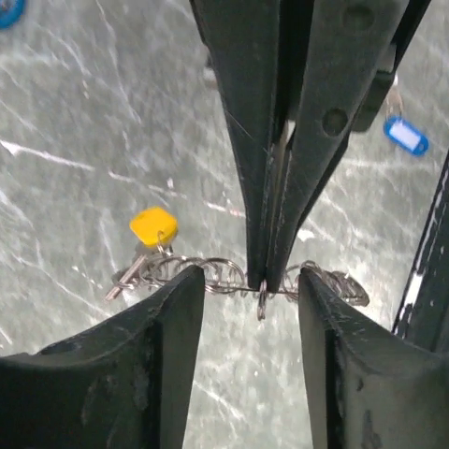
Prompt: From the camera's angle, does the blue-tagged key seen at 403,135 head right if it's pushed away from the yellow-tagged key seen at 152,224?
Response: Yes

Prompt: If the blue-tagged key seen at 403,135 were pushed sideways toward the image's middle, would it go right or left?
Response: Left

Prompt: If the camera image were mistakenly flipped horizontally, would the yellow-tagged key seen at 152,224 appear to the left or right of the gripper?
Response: Right

